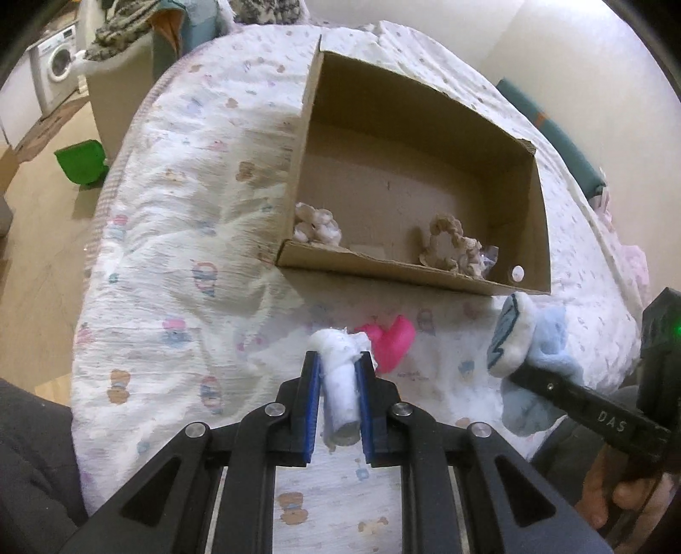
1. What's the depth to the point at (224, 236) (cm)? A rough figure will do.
About 22 centimetres from the camera.
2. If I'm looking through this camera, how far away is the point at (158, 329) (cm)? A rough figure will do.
Roughly 17 centimetres.
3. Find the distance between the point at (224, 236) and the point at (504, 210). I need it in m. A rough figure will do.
It's about 0.34 metres.
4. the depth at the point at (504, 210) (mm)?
Roughly 290 millimetres.
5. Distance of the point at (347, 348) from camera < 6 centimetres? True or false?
False.
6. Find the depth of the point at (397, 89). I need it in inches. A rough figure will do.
Somewhere near 8 inches.
